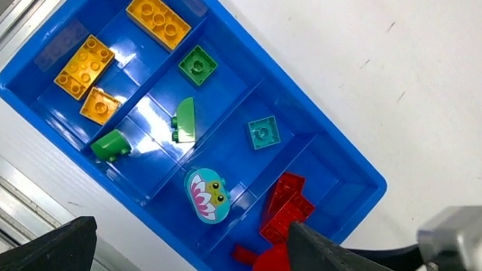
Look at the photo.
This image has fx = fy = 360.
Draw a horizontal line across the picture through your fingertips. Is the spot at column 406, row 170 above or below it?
In the picture, the spot at column 406, row 170 is above the fingertips.
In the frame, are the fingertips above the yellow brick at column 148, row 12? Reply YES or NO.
NO.
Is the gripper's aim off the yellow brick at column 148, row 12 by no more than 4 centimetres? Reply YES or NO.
NO
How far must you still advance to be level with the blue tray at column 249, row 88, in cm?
About 25.8 centimetres.
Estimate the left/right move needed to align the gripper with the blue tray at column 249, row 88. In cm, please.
About 5.5 centimetres right.
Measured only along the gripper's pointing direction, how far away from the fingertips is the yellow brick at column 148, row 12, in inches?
Approx. 11.9 inches.
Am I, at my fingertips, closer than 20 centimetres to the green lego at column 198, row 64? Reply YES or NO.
NO
